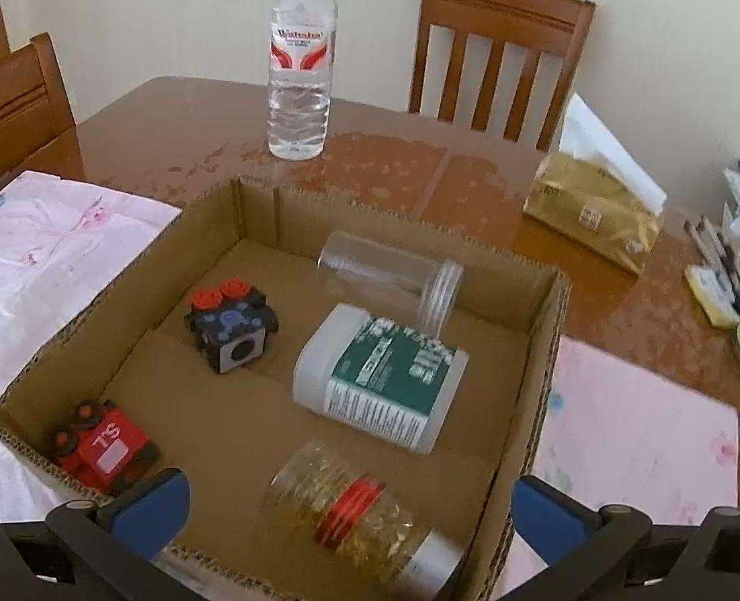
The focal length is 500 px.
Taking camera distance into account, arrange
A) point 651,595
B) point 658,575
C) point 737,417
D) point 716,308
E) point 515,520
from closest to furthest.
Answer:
point 651,595 < point 658,575 < point 515,520 < point 737,417 < point 716,308

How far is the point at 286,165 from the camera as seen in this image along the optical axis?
49.8 cm

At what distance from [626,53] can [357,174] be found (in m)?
0.874

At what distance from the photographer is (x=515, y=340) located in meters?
0.343

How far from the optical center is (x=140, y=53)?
1.360 meters

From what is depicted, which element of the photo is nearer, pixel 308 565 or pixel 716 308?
pixel 308 565

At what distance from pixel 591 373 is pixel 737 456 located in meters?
0.145

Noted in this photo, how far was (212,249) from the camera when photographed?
358mm

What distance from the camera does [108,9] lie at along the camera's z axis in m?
1.264

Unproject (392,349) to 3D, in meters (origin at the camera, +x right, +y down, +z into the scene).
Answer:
(0.012, 0.026, 0.267)

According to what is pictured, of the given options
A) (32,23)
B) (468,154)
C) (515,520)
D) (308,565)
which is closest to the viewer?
(515,520)

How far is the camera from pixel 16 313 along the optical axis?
33.0 cm

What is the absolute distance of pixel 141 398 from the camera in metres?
0.279

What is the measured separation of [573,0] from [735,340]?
0.855m

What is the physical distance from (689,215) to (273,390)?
21.25 inches

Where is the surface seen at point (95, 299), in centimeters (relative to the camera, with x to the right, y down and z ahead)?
(-15.9, -0.5, 26.0)

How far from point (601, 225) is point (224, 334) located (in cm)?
34.2

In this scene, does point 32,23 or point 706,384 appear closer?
point 706,384

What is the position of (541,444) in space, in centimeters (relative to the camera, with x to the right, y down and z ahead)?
(11.1, 9.0, 29.8)

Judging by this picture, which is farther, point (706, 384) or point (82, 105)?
point (82, 105)

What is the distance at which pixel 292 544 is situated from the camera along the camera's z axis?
8.98 inches

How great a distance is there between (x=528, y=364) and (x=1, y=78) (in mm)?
687

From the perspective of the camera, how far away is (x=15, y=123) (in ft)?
1.675
